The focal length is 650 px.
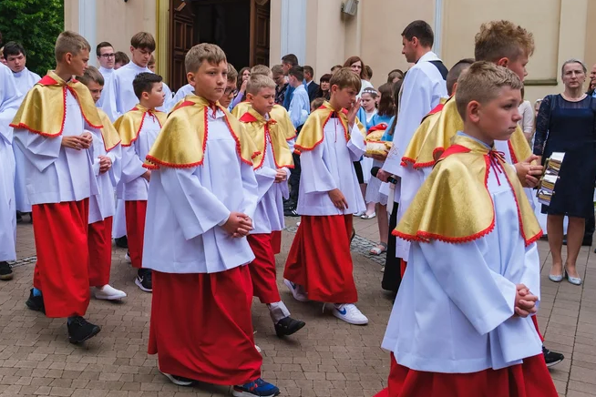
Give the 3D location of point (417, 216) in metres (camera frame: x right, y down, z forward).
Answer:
(0.49, 0.07, 2.73)

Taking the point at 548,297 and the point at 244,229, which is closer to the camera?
the point at 244,229

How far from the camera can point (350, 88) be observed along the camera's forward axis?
520 centimetres

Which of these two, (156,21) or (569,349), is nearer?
(569,349)

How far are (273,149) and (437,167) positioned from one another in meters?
2.74

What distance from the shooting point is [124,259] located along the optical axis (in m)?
6.90

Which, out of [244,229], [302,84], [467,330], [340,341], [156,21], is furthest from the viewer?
[156,21]

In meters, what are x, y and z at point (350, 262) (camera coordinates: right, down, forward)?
(0.40, 0.50, 5.22)

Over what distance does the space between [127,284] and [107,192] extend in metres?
1.06

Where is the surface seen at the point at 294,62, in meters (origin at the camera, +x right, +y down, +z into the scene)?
(-0.06, -2.23, 10.68)

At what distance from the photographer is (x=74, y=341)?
4370 mm

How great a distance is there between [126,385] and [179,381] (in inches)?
12.5

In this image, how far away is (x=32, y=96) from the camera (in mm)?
4532

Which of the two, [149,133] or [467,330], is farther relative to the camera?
[149,133]

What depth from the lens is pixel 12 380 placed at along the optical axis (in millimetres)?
3830

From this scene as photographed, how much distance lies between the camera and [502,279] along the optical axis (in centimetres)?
262

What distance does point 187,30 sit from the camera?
14.6 m

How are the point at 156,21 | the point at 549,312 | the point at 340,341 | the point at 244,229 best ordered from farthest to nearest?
the point at 156,21
the point at 549,312
the point at 340,341
the point at 244,229

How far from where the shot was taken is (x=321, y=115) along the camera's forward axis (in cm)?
527

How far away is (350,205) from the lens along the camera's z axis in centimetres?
537

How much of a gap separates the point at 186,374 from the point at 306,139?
86.9 inches

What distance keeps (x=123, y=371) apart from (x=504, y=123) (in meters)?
2.73

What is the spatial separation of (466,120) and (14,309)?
13.0ft
